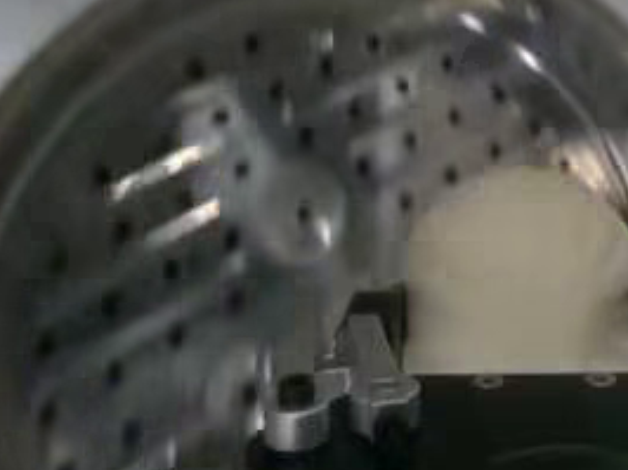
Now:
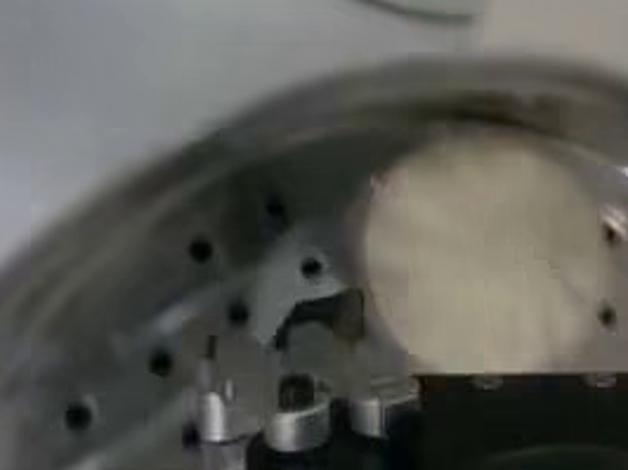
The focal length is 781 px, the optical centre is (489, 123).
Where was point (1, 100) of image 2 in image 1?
[26, 6]
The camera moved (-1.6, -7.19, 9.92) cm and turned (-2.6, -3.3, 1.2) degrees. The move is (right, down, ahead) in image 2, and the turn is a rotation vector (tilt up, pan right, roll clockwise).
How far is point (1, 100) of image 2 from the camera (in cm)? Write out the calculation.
In image 1: (26, 6)
Lens distortion: too large to triangulate
Estimated depth ≈ 35.6 cm
